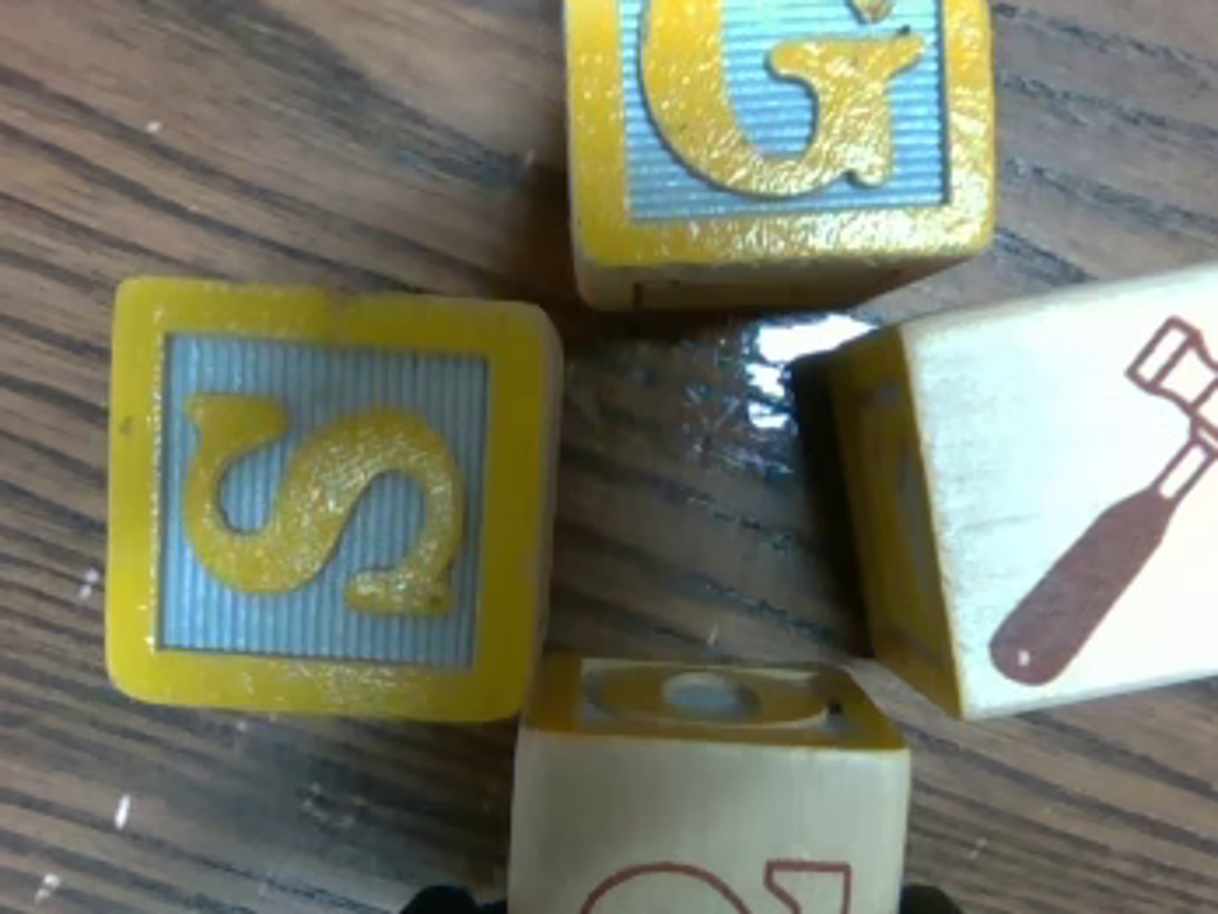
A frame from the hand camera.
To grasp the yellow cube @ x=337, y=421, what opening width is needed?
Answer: I'd estimate 1.2 in.
